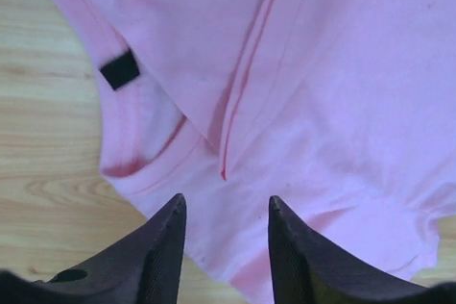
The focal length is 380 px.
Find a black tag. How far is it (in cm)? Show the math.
Location: (121, 69)
Opposite edges: (106, 80), (135, 62)
Span in the image = sqrt((135 - 106)^2 + (80 - 62)^2) = 34 px
True span: about 2.0 cm
Depth = focal length * true span / span in the image = 380 * 2.0 / 34 = 22.4 cm
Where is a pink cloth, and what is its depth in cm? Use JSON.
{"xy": [334, 66], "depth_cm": 23.9}
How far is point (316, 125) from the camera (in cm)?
26.0
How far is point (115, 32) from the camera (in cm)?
20.9
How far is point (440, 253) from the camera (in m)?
0.362
